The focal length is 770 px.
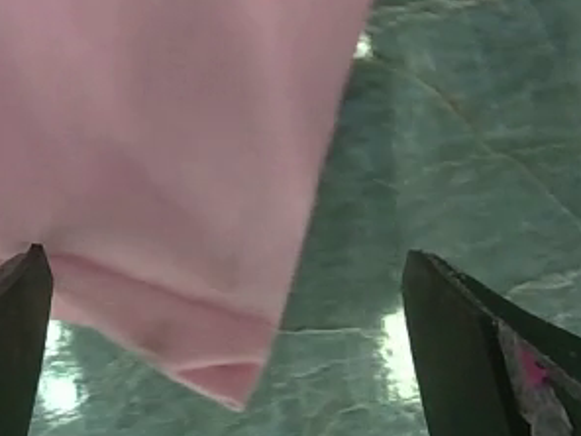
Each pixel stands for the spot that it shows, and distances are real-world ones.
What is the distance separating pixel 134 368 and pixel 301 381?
39mm

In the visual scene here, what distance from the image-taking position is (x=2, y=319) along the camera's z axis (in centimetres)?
11.7

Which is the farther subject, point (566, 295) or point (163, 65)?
point (566, 295)

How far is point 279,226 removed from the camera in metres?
0.172

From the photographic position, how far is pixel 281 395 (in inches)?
7.24

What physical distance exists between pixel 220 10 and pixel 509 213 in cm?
7.8

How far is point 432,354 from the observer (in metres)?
0.134

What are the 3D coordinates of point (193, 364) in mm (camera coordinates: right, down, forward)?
(-22, 33, 177)

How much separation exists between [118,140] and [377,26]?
0.199ft

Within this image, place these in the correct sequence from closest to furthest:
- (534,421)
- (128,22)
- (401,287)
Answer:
(534,421)
(128,22)
(401,287)

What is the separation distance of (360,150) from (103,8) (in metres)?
0.063

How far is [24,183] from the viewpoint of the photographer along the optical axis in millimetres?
163

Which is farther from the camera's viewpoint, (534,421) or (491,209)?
(491,209)

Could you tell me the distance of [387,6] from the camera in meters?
0.162

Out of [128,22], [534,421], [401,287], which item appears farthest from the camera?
[401,287]

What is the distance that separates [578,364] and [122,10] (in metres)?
0.111

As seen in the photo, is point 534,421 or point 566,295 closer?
point 534,421

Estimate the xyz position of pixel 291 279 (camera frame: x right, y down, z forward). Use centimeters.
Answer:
(0.0, 1.4, 17.6)

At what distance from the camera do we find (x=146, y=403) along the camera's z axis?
0.596 feet

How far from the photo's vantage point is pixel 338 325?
0.180 m

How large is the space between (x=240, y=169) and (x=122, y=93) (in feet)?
0.100

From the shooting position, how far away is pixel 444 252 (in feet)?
0.583

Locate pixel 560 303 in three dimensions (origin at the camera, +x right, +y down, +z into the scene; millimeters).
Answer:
(62, 19, 183)
